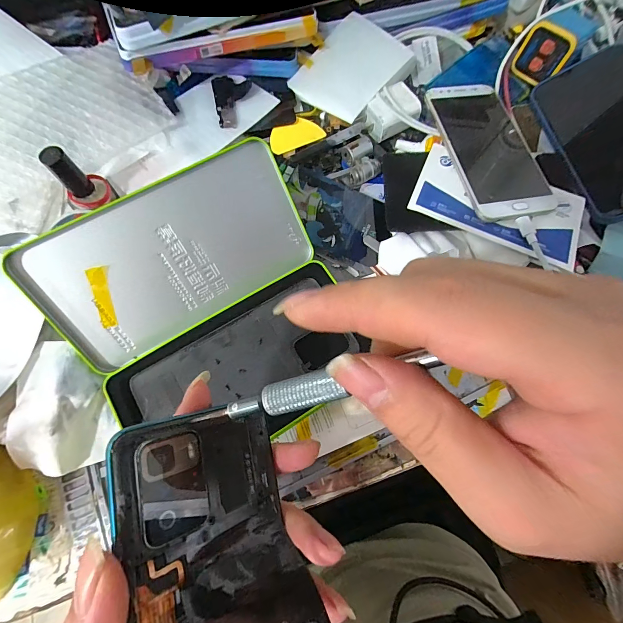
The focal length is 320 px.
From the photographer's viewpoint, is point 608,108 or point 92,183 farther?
point 608,108

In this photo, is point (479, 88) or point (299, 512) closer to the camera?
point (299, 512)

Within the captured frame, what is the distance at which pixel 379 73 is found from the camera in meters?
0.310

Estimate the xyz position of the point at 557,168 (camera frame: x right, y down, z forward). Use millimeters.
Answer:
(233, -135, 307)

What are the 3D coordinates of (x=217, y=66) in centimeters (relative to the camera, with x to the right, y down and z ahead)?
(-9.4, -24.6, 32.6)

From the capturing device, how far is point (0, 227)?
0.262 meters

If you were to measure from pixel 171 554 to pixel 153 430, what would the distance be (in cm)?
4.7

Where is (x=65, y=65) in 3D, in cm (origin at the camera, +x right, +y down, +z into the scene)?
(-21.5, -21.5, 28.3)

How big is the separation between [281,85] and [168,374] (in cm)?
30.5

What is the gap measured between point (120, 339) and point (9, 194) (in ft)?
0.479

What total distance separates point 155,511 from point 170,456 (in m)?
0.019

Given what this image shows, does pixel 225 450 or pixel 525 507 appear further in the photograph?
pixel 225 450

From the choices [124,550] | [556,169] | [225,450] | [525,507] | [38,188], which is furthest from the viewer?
[556,169]

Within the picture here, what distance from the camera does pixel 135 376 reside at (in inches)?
9.41

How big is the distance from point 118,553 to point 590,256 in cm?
38.5

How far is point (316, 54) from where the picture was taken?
0.327 m

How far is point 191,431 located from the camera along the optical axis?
14.2 centimetres

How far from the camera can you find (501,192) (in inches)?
14.92

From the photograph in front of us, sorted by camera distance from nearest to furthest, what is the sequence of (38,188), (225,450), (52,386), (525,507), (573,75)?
1. (525,507)
2. (225,450)
3. (52,386)
4. (38,188)
5. (573,75)

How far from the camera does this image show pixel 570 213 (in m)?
0.276

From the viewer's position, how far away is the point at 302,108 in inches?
13.30

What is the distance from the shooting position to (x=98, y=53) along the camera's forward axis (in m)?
0.297

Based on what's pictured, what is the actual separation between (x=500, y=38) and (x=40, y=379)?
58.1 cm
